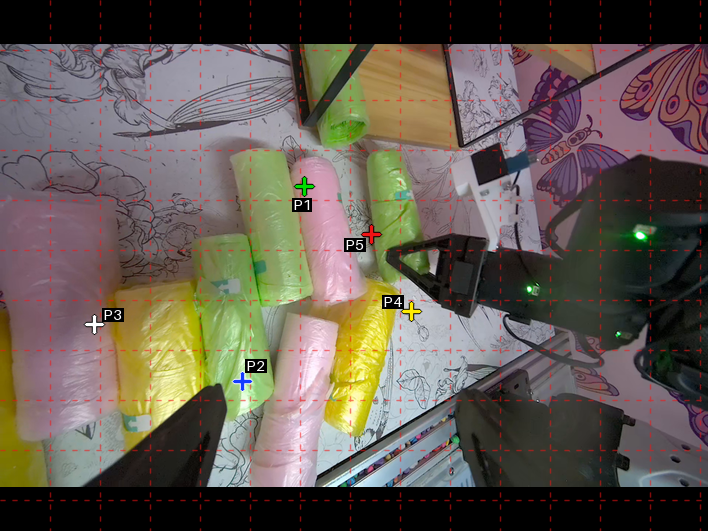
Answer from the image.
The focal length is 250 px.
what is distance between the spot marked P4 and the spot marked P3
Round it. I'd say 32 centimetres.
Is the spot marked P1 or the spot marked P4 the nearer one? The spot marked P1 is closer.
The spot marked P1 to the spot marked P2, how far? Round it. I'd say 17 centimetres.
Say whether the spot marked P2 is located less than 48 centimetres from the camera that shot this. yes
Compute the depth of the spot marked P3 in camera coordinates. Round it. It's about 16 centimetres away.
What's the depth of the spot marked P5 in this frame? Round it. 33 centimetres or so.
